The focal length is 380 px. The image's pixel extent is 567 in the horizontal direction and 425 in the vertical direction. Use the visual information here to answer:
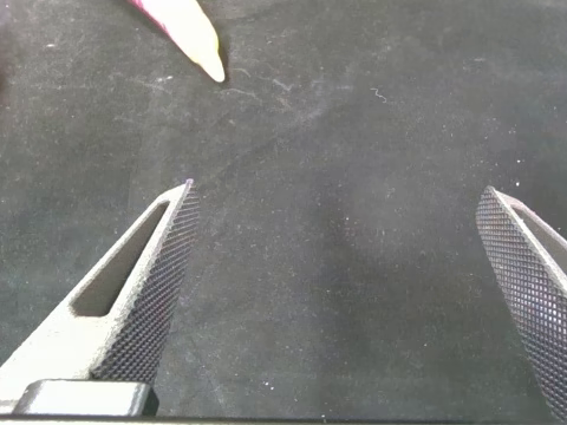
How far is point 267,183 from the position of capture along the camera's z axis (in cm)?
22.5

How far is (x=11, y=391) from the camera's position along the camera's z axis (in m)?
0.069

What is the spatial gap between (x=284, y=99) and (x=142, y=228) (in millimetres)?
166

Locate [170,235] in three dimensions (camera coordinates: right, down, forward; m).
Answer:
(-0.031, 0.006, 0.107)

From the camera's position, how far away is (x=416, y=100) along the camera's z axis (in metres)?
0.241

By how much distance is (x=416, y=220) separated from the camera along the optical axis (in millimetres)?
209

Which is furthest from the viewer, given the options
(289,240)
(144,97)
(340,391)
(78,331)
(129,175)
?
(144,97)

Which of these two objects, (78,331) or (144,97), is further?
(144,97)

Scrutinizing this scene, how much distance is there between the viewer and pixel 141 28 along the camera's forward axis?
0.283m

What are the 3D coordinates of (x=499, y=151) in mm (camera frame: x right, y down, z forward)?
(130, -37, 222)

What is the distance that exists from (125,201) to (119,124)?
0.056 meters

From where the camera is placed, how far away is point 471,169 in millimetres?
219

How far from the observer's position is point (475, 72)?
24.7cm

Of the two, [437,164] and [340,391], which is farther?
[437,164]

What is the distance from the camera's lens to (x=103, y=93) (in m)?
0.261

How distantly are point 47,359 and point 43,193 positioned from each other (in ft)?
0.629

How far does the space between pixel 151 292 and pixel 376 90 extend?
0.667 feet

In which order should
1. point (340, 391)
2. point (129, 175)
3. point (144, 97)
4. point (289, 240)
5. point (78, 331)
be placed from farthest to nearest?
point (144, 97)
point (129, 175)
point (289, 240)
point (340, 391)
point (78, 331)

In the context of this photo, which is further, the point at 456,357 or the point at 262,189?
the point at 262,189

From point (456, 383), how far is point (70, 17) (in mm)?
348

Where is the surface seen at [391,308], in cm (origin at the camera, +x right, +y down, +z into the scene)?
(5.5, 4.9, 19.1)

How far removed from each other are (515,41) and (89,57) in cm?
29.6

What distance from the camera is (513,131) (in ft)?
0.743
